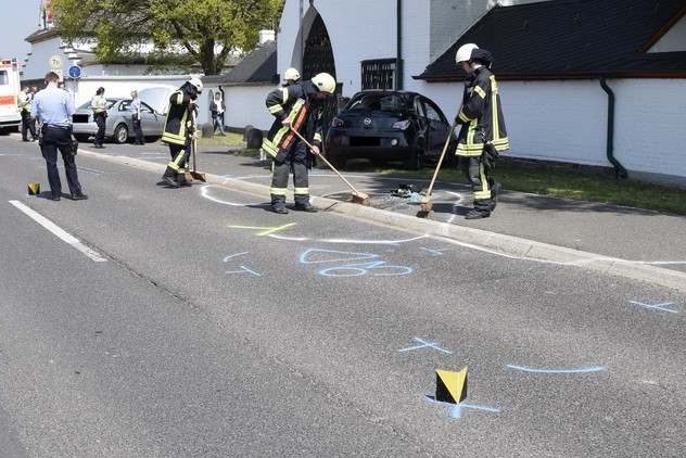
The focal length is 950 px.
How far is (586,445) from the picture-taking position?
441cm

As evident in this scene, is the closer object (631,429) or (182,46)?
(631,429)

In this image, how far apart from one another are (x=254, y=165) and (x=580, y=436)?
15201mm

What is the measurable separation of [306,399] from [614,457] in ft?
5.18

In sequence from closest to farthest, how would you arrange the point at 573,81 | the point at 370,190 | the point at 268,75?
the point at 370,190
the point at 573,81
the point at 268,75

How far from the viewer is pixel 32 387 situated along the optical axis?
5.21m

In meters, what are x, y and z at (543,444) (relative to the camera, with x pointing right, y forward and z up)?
(0.92, 4.41, -0.99)

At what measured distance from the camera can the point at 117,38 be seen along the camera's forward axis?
49556 mm

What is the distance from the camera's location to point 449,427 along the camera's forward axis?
463 cm

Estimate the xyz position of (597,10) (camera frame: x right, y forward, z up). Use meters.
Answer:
(5.50, 20.74, 4.74)

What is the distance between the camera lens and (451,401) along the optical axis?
4.98 m

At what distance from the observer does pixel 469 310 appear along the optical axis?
7.04m

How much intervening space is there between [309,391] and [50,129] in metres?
9.59

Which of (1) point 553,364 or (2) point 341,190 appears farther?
(2) point 341,190

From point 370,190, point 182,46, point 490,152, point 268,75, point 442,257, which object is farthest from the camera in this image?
point 182,46

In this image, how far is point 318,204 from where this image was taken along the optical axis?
13087 mm

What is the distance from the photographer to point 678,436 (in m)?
4.55

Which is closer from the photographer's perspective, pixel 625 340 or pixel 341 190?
pixel 625 340

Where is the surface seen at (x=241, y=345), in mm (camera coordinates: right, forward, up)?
(-649, 6049, -744)

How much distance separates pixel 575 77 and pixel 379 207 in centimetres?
766

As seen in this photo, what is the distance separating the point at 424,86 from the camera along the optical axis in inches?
969

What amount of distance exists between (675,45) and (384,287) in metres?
13.3

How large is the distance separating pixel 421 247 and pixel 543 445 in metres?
5.55
